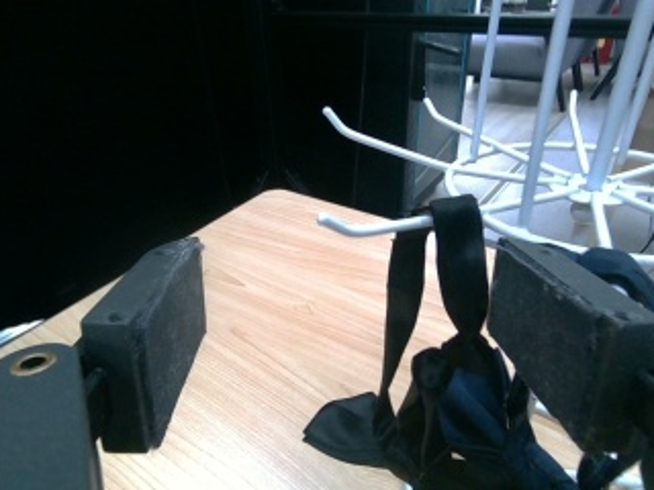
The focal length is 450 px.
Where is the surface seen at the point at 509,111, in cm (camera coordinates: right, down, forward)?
(119.0, -87.3, 292.7)

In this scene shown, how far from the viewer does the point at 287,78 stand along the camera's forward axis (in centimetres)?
137.6

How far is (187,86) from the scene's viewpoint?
1218 millimetres

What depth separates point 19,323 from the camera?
108.0 centimetres

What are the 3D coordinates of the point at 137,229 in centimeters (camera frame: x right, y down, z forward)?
(-54.0, -4.4, 125.0)

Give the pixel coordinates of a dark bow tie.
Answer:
[436,354]

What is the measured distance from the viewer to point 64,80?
37.33 inches

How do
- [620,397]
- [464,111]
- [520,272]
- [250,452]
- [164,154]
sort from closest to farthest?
[620,397] < [520,272] < [250,452] < [164,154] < [464,111]

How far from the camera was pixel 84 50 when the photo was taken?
0.966 m

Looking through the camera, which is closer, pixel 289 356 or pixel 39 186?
pixel 289 356

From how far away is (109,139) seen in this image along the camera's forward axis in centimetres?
108.4

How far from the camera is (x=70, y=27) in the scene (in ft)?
3.039

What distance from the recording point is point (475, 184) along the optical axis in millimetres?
2069

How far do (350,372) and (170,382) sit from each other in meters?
0.284

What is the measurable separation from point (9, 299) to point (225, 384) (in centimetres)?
95.6

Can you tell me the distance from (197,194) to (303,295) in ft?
3.429

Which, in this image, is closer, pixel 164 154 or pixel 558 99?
pixel 164 154

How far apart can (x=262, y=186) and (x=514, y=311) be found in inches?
58.76
